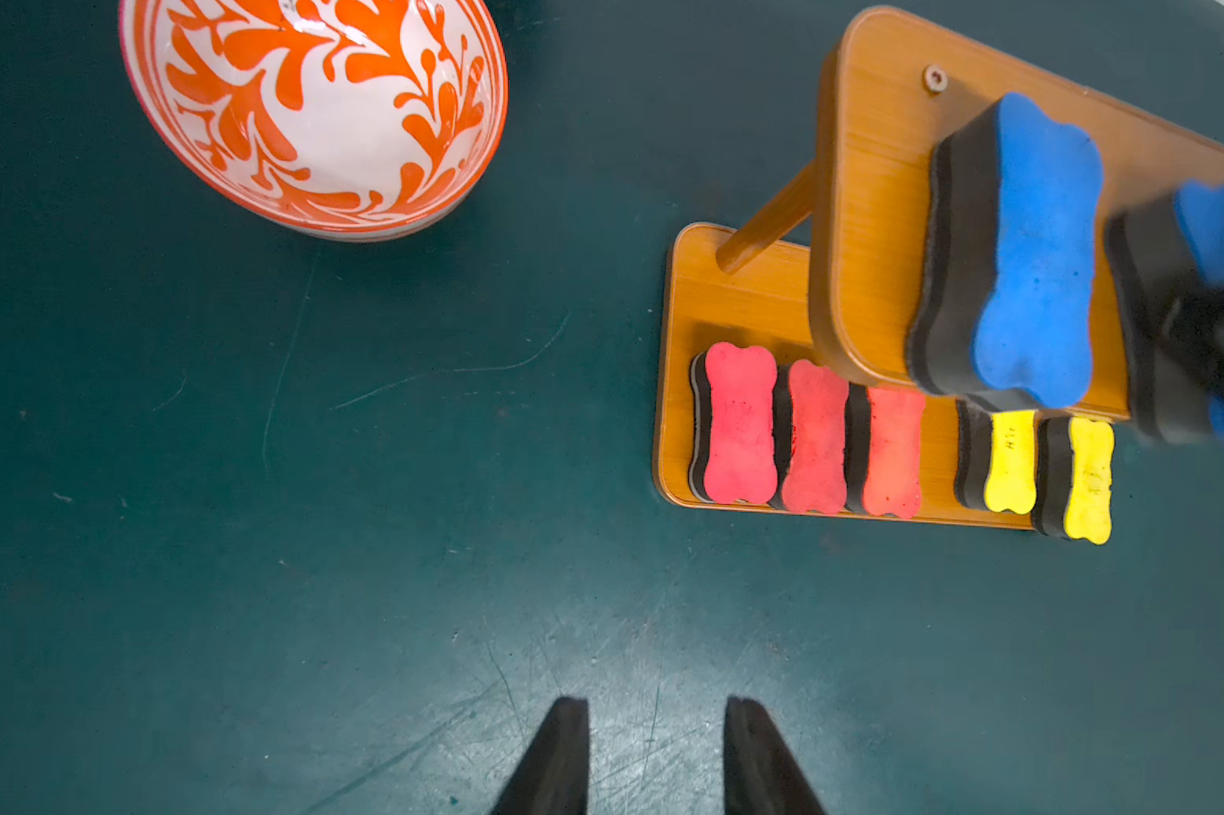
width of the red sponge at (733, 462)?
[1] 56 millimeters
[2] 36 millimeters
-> 2
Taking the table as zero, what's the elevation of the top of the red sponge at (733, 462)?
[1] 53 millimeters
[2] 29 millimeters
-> 2
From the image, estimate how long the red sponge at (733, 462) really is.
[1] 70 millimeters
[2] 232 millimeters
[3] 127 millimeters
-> 1
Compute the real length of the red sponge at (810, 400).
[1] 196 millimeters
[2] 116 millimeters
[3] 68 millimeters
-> 3
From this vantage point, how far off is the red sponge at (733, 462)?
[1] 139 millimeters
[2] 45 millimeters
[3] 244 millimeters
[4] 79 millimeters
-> 3
